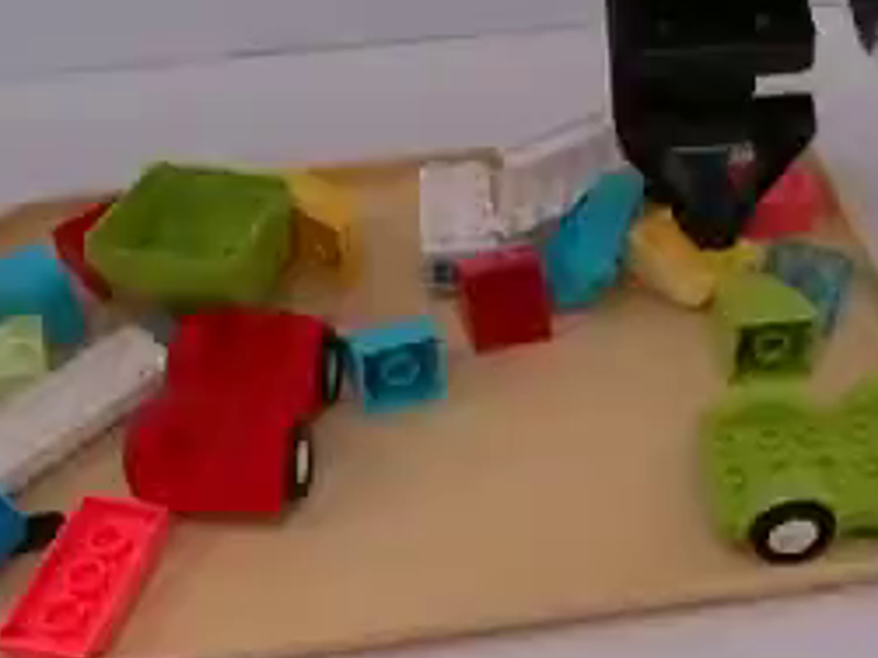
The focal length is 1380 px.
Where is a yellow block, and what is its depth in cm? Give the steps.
Pixel: (327, 236)
Edges: (320, 177), (329, 271)
Apparent size = sqrt((329 - 320)^2 + (271 - 177)^2) = 94 px
Real size ≈ 3.9 cm
Depth = focal length * real size / apparent size = 1380 * 3.9 / 94 = 57.3 cm
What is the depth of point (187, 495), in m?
0.468
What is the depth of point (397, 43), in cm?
74.7
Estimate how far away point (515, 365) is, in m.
0.538
